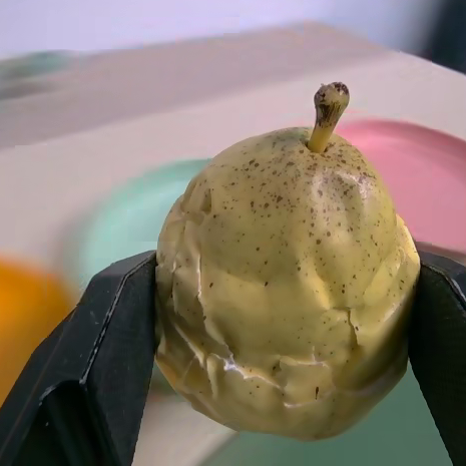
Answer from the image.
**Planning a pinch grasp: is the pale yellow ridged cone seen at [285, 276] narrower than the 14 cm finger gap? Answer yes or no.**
Yes

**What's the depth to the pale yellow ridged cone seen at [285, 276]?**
2.9 in

